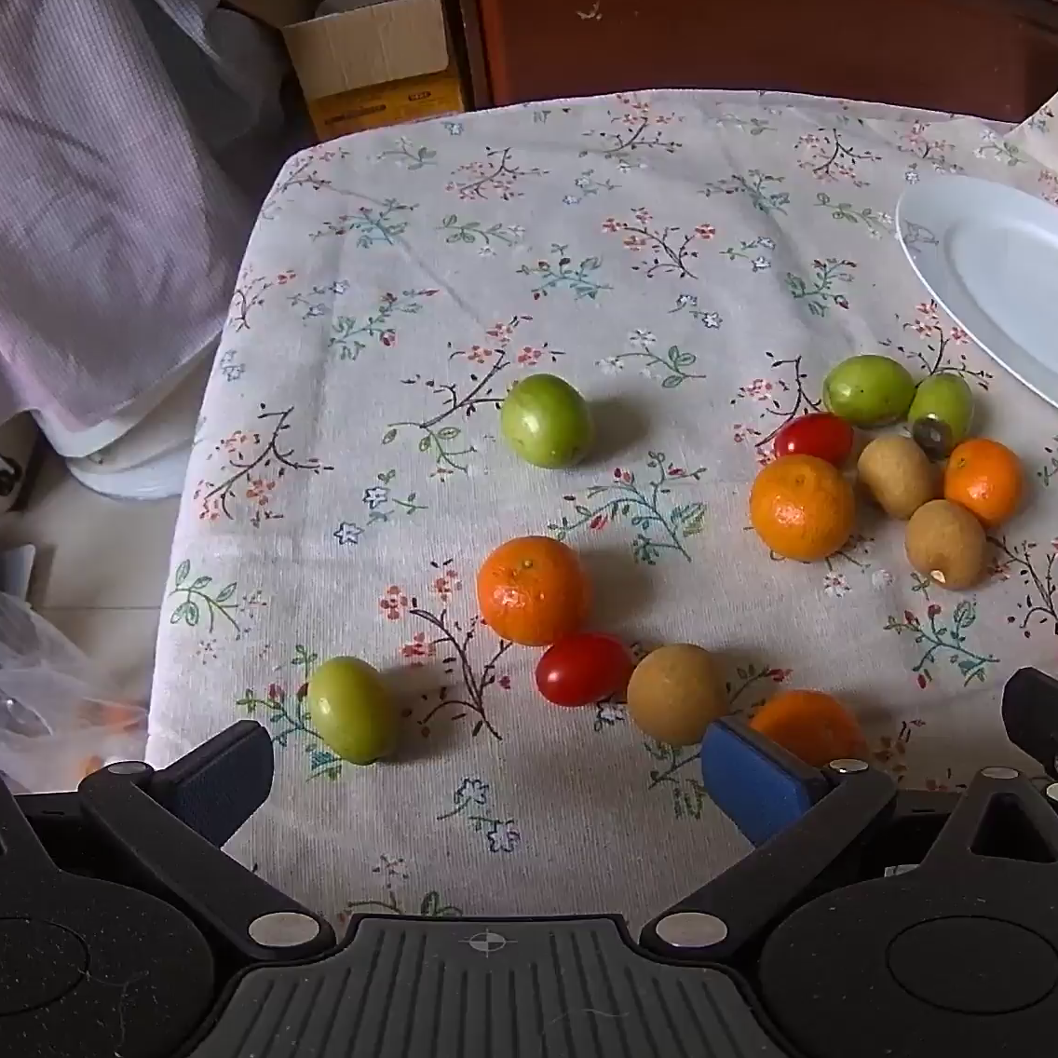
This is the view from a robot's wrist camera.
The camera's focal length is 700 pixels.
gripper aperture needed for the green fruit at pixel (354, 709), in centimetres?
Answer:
2.5 centimetres wide.
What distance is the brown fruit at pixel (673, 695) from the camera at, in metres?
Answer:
I'd estimate 0.174 metres.
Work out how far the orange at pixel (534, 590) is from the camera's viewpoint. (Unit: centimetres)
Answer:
Maybe 18.9 centimetres.
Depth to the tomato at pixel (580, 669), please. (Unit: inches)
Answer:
The depth is 7.3 inches.
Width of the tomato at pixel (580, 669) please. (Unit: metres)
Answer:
It measures about 0.027 metres.
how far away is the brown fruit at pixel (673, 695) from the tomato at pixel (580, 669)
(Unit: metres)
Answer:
Somewhere around 0.027 metres.
